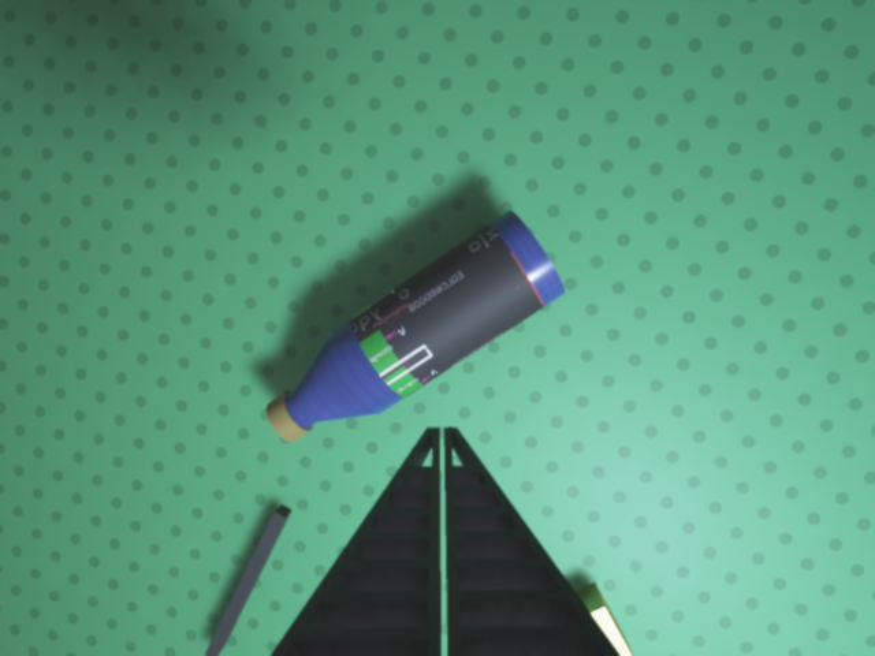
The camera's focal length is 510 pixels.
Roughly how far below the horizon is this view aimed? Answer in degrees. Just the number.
84
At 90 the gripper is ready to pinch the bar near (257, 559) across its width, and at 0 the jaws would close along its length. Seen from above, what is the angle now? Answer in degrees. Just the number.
62
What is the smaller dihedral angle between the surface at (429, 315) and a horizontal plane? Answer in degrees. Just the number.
7
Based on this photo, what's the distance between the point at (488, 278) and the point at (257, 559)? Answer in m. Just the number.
0.256
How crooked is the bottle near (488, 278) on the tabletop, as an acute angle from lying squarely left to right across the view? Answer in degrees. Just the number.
34
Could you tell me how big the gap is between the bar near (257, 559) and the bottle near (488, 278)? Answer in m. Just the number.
0.062
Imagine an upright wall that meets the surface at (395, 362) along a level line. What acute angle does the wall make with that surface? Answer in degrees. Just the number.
74
